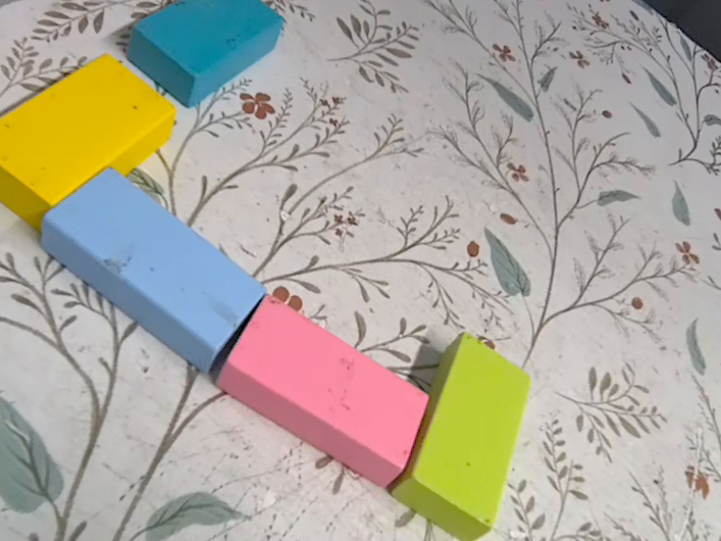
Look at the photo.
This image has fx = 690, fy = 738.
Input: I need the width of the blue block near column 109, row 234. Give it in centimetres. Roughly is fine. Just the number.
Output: 3
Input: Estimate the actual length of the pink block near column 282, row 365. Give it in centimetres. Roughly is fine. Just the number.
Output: 6
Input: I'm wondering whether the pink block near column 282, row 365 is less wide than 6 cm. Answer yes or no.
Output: Yes
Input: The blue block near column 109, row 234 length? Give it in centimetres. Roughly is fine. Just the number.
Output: 6
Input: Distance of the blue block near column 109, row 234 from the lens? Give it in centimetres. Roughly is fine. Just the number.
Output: 20
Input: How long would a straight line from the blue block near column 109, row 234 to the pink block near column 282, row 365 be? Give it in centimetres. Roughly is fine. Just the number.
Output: 6
